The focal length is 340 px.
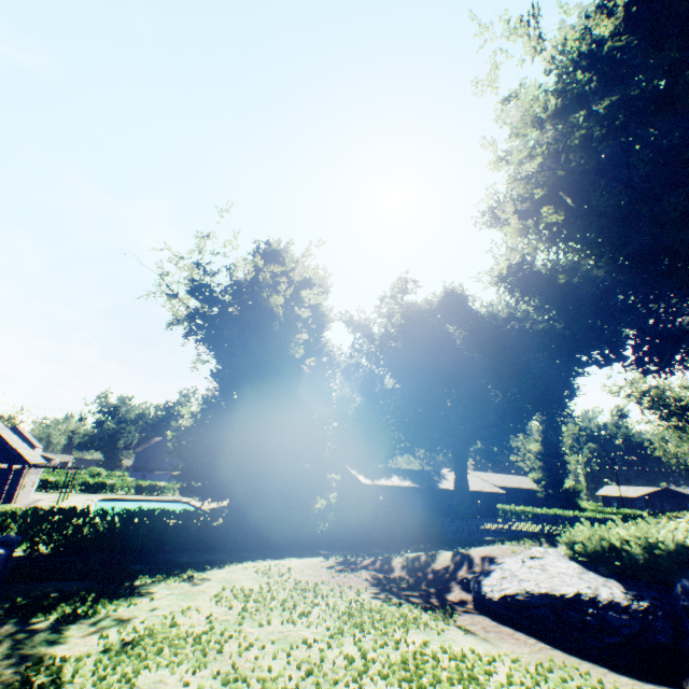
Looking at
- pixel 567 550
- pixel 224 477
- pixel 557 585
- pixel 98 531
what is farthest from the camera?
pixel 224 477

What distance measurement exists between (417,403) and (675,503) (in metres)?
75.8

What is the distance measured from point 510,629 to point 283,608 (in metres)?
4.85

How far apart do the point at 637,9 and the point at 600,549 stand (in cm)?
2354

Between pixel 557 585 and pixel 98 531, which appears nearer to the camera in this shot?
pixel 557 585

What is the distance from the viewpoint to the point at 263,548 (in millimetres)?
18422

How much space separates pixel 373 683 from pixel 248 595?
422cm

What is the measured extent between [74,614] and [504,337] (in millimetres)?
35411

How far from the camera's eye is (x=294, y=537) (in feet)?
65.7

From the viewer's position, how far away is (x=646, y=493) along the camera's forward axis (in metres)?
74.4

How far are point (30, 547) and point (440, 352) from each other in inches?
1460

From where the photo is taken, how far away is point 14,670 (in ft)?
15.4

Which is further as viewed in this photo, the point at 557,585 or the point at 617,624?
the point at 557,585

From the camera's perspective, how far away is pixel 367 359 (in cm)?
4228

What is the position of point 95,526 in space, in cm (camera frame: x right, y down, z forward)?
(-1072, 785, 1481)

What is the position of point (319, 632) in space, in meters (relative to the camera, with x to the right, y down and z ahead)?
(-0.48, 5.47, 6.54)

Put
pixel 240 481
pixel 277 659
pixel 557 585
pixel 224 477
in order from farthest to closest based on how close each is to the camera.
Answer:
pixel 224 477
pixel 240 481
pixel 557 585
pixel 277 659

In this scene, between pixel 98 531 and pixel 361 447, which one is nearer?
pixel 98 531

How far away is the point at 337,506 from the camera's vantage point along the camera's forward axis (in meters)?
34.1

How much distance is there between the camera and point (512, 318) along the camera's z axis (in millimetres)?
33531

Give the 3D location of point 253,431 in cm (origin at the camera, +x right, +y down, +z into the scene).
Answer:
(-623, 593, 2358)

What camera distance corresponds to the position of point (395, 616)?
7.34 m

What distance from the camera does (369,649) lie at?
5992 mm
